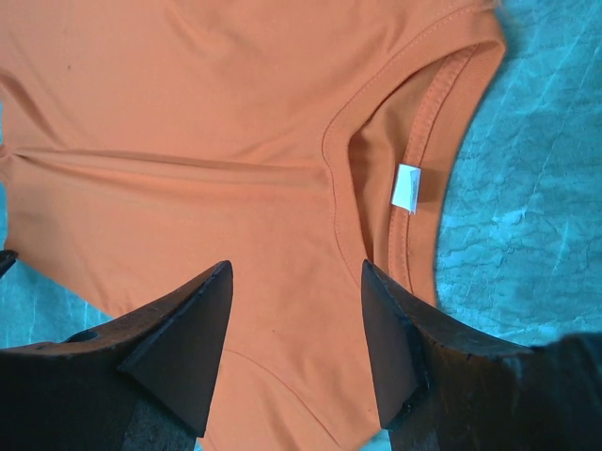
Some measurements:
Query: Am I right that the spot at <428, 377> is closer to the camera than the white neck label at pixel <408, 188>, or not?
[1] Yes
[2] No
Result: 1
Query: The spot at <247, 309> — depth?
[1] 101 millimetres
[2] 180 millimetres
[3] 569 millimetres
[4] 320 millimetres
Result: 4
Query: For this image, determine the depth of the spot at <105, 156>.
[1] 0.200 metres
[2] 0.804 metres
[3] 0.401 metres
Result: 3
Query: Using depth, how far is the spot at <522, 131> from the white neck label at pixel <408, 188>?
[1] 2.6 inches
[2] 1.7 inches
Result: 1
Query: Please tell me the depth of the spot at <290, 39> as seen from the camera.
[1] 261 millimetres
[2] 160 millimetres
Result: 1
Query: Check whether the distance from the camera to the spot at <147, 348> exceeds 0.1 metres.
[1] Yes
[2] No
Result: 2
